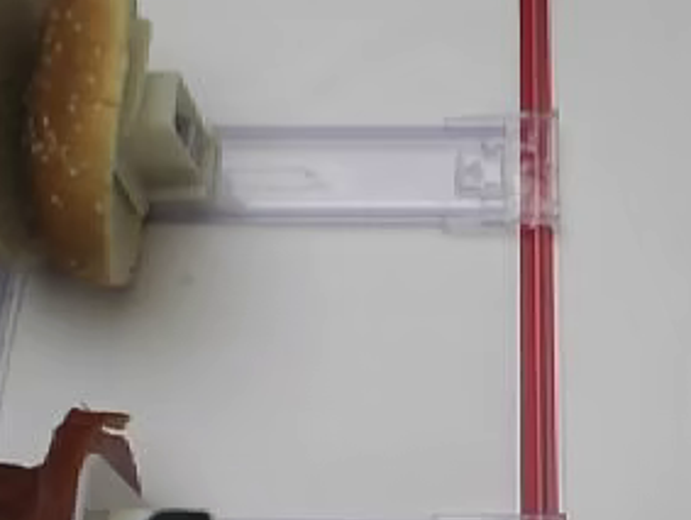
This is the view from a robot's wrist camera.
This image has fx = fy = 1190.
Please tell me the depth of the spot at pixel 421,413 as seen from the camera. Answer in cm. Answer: Its depth is about 34.3 cm.
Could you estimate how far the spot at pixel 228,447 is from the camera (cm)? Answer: Looks like 34.5 cm.
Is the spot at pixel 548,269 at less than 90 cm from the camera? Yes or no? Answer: Yes.
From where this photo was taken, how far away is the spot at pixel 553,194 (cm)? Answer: Somewhere near 36.9 cm.
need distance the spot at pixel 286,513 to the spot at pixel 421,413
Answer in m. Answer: 0.047 m or so.
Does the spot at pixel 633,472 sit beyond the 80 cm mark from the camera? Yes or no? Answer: No.
